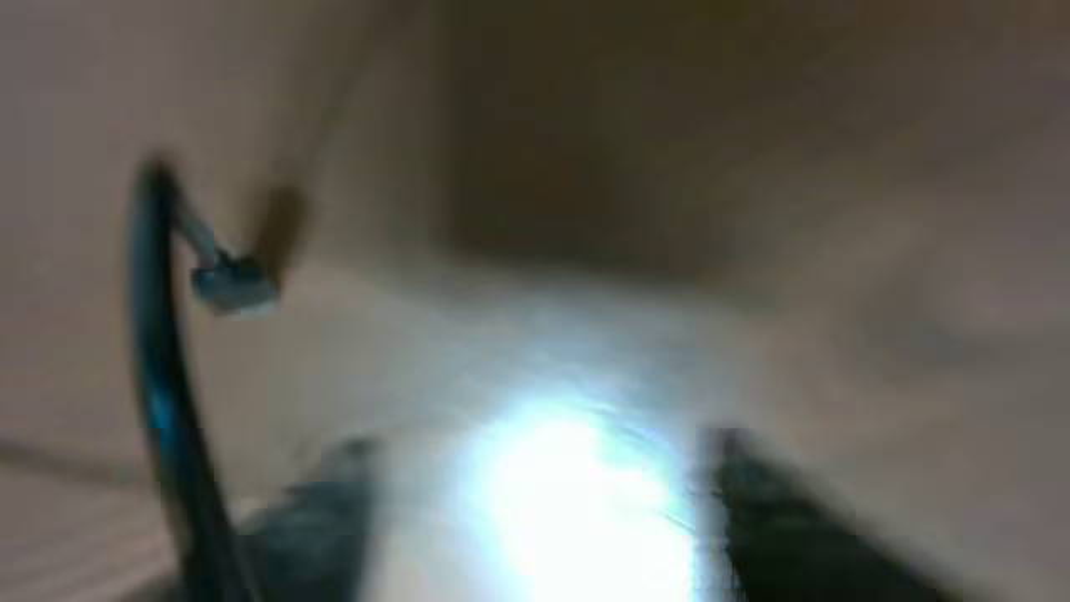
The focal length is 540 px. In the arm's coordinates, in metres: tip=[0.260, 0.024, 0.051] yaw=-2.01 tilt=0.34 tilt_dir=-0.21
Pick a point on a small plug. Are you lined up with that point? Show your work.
Small plug: at (234, 285)
Where the gripper would land: (548, 397)
Error right in the image ≈ -0.091 m
Error up in the image ≈ 0.032 m
Image right, in the arm's axes = (cos(yaw), sin(yaw)) = (cos(-2.01), sin(-2.01)) = (-0.425, -0.905)
Image up, in the arm's axes = (-sin(yaw), cos(yaw)) = (0.905, -0.425)
Move = error right × image right + error up × image up = -0.091 × (-0.425, -0.905) + 0.032 × (0.905, -0.425) = (0.068, 0.069) m
Goal = tip + move = (0.260, 0.024) + (0.068, 0.069) = (0.328, 0.093) m
Distance to move = √(0.068² + 0.069²) = 0.097 m
Lined up (within 0.02 m)? 0.097 ≥ 0.02, so no
